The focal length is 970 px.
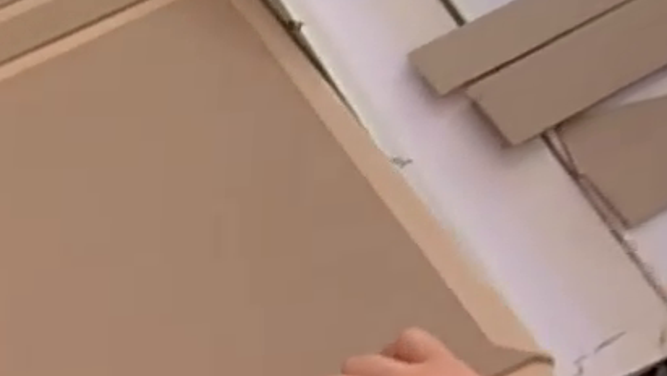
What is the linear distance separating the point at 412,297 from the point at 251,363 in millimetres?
117

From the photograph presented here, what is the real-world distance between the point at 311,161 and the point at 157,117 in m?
0.128

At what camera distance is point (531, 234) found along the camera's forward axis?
0.742 m

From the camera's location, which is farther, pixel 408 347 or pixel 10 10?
pixel 10 10

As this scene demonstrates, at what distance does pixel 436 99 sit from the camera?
773mm

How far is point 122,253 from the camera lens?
676 millimetres

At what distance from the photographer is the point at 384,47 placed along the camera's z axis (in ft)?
2.624

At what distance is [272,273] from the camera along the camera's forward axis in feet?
2.080

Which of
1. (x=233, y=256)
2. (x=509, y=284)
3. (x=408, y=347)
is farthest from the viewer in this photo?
(x=509, y=284)

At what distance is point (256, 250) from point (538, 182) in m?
0.232

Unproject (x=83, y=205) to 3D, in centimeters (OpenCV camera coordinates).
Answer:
(-18.3, 1.2, 69.2)

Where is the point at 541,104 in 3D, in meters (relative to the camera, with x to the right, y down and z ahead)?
(0.150, -0.060, 0.759)

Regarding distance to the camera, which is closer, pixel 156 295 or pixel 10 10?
pixel 156 295

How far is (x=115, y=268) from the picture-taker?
2.211 ft

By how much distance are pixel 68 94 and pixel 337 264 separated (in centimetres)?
25.9

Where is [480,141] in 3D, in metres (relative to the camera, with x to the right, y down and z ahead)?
(0.108, -0.033, 0.767)

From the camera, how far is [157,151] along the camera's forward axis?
2.263 ft

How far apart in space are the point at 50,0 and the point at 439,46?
319mm

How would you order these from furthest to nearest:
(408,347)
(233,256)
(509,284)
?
(509,284) > (233,256) > (408,347)

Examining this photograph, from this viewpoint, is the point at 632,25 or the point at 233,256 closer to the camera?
the point at 233,256

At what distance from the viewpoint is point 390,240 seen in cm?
60.2

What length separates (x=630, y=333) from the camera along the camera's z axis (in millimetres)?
688

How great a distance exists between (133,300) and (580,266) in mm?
317
